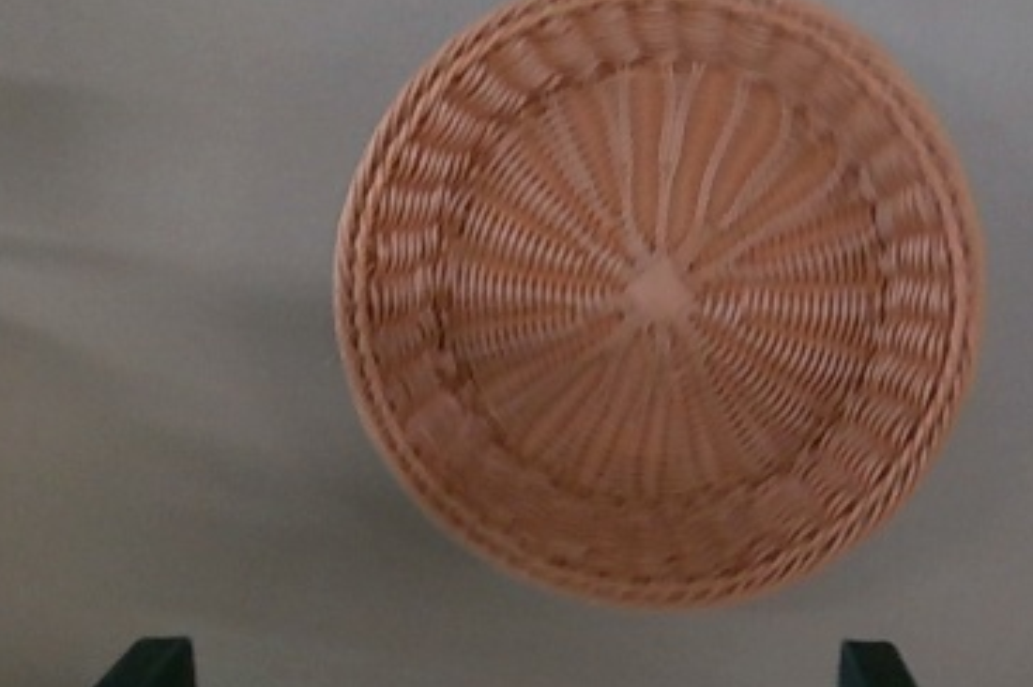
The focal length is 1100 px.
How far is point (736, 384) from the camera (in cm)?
53.7
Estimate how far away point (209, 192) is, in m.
0.550
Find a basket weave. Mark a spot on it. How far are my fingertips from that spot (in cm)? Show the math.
Where the fingertips would meet: at (526, 657), depth: about 16.3 cm
Basket weave: at (660, 243), depth: about 53.0 cm
Forward = object depth - fingertip depth = 53.0 - 16.3 = 36.7 cm
Right of the fingertips: about 3.8 cm
Down from the fingertips: about -8.3 cm
Straight-line distance = sqrt(forward^2 + right^2 + down^2) = sqrt(36.7^2 + 3.8^2 + (-8.3)^2) = 37.8 cm
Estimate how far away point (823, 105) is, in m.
0.504
